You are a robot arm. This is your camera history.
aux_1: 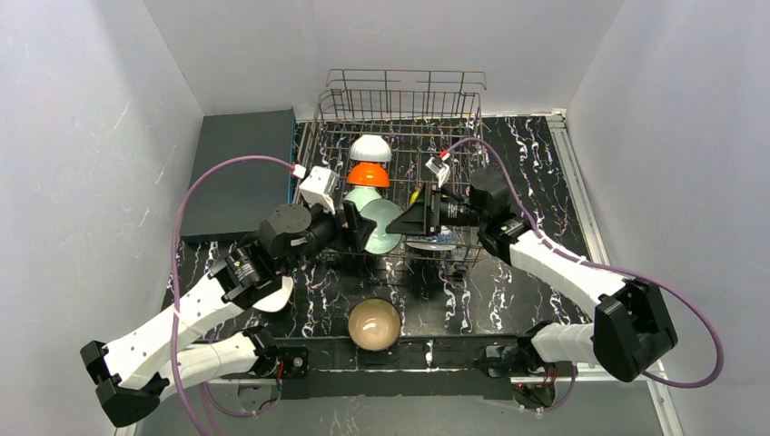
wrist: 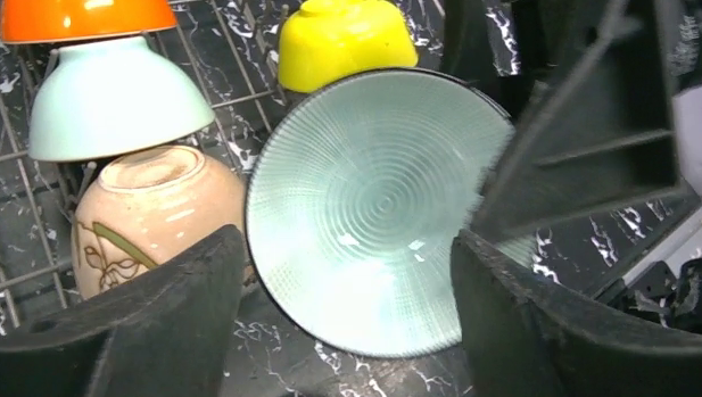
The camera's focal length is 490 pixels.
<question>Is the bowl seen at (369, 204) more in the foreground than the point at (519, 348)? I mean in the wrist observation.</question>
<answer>No</answer>
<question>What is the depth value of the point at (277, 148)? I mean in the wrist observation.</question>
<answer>17.5 centimeters</answer>
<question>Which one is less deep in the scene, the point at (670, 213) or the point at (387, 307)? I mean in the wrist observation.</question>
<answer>The point at (387, 307)</answer>
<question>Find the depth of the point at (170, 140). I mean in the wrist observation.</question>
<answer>29.9 centimeters</answer>
